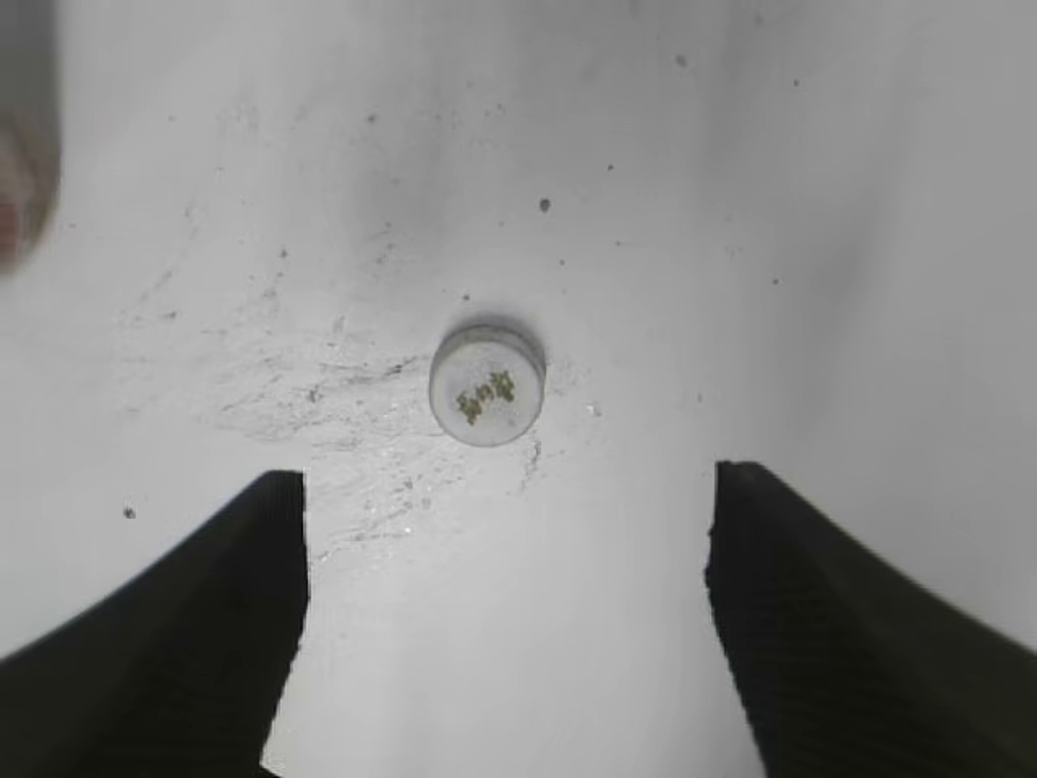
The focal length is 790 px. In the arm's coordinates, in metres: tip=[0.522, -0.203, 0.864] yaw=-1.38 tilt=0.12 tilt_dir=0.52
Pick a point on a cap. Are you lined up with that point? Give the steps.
Cap: pixel (485, 383)
Where the gripper would land: (521, 362)
Error right in the image ≈ -0.009 m
Error up in the image ≈ -0.005 m
Image right, in the arm's axes = (cos(yaw), sin(yaw)) = (cos(-1.38), sin(-1.38)) = (0.190, -0.982)
Image up, in the arm's axes = (-sin(yaw), cos(yaw)) = (0.982, 0.190)
Move = error right × image right + error up × image up = -0.009 × (0.190, -0.982) + (-0.005) × (0.982, 0.190) = (-0.007, 0.008) m
Target = tip + move = (0.522, -0.203) + (-0.007, 0.008) = (0.515, -0.195) m
Distance to move = √((-0.007)² + 0.008²) = 0.011 m
Lined up (within 0.02 m)? 0.011 < 0.02, so yes
